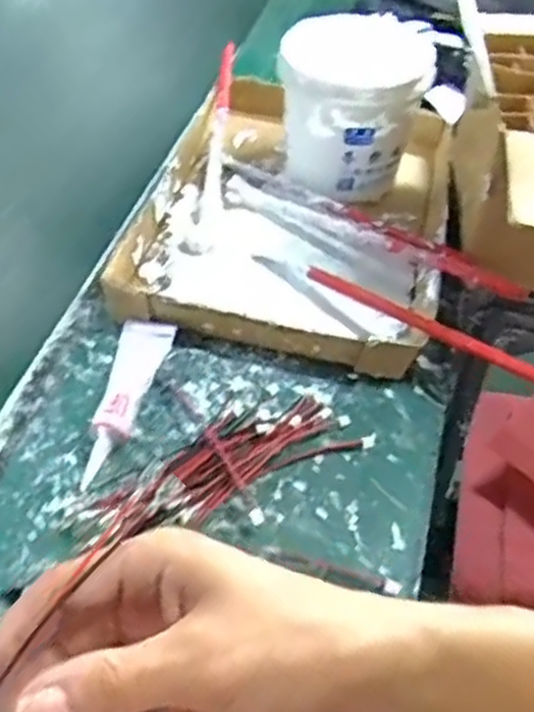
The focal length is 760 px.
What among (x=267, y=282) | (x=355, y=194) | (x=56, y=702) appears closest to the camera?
(x=56, y=702)

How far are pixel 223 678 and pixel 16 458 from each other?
0.289 metres

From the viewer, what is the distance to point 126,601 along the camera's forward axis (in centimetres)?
27.6

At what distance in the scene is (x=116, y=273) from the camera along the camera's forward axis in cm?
55.6

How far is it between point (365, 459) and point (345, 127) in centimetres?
27.7

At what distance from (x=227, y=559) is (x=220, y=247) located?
0.383 meters

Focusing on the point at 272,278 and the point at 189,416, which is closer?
the point at 189,416

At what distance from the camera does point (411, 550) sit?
46.3 centimetres

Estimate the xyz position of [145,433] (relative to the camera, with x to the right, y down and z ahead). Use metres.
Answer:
(-0.080, 0.051, 0.505)

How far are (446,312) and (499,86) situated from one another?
0.582 feet

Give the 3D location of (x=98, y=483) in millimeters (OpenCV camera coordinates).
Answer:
(-104, 78, 477)

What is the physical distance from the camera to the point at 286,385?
54.0 cm

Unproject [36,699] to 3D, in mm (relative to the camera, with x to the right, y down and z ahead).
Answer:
(-70, 104, 238)

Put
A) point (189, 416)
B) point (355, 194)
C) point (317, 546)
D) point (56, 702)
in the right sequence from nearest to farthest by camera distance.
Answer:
point (56, 702) < point (317, 546) < point (189, 416) < point (355, 194)

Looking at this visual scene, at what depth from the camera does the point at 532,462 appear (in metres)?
1.016

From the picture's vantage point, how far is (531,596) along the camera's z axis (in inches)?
38.36

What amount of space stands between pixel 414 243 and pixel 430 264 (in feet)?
0.072

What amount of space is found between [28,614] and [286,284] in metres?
0.383

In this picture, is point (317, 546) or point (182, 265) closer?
point (317, 546)

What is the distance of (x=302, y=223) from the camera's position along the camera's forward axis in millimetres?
639

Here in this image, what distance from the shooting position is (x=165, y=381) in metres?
0.532

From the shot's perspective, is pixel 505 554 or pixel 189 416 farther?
pixel 505 554

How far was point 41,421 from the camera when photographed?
1.687 feet
